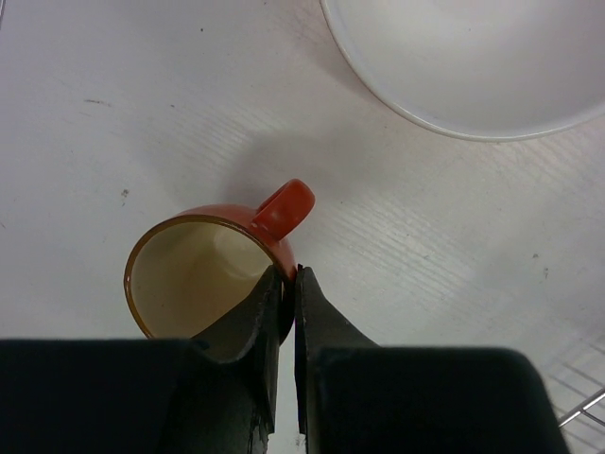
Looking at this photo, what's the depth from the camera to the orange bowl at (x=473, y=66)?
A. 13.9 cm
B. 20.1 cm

A. 13.9 cm

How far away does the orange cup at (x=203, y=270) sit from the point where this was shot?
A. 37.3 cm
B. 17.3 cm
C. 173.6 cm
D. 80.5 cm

B. 17.3 cm

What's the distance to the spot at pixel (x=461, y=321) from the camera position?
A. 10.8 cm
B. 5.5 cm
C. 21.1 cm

C. 21.1 cm

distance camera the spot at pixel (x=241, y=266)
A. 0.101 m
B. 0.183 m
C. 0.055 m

B. 0.183 m

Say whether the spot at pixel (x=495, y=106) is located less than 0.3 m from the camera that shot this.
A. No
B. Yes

B. Yes

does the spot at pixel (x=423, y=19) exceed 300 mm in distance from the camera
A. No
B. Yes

A. No

